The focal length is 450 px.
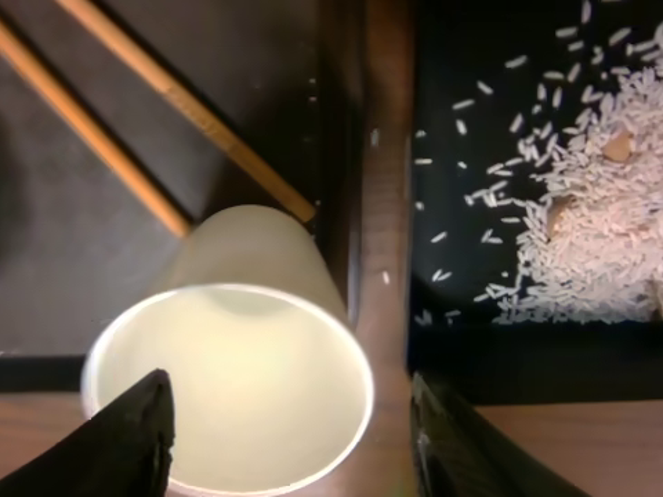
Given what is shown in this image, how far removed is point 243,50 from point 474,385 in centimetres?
16.9

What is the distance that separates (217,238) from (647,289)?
0.185m

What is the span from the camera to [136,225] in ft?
0.599

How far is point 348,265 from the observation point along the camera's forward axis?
0.196 m

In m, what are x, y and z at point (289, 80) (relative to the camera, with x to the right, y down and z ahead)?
(-0.016, -0.062, 0.164)

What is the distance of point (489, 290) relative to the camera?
207 mm

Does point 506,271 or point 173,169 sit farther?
point 506,271

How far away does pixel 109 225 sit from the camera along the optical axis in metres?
0.182

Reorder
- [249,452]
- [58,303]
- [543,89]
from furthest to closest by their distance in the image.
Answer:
[58,303], [543,89], [249,452]

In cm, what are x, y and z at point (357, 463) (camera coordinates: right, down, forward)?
(1.4, 11.9, 25.0)

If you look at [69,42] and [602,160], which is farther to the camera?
[602,160]

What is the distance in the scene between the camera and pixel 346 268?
196 mm

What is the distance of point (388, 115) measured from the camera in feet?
0.565

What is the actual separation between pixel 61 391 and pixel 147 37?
17.0 centimetres

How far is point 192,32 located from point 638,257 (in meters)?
0.200

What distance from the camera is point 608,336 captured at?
213 mm

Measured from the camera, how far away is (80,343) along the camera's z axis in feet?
0.672
